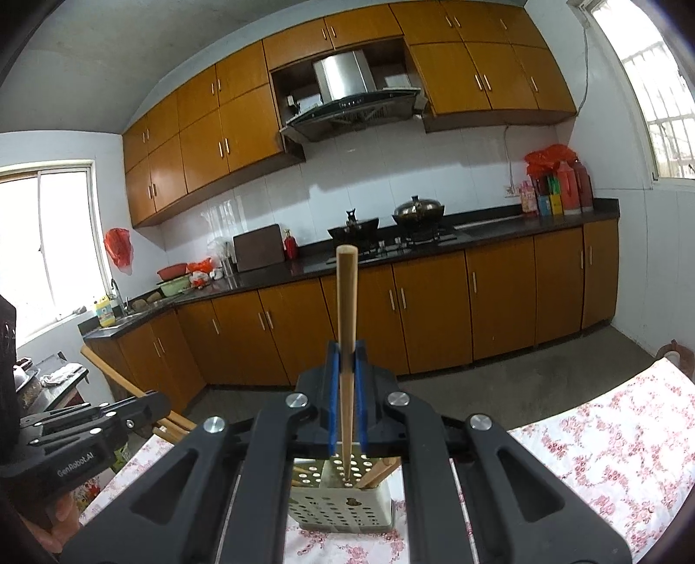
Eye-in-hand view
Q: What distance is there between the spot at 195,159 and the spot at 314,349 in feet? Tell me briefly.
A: 5.0 feet or so.
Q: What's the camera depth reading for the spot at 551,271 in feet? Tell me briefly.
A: 3.7 feet or so.
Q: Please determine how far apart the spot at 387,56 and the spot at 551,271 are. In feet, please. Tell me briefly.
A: Close to 5.6 feet.
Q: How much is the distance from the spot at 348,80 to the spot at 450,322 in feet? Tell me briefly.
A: Roughly 5.0 feet in a straight line.
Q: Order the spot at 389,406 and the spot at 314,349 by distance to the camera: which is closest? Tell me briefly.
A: That would be the spot at 389,406.
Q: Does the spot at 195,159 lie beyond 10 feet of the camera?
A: Nope.
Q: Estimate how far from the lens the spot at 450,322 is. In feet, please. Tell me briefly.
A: 4.3 feet or so.
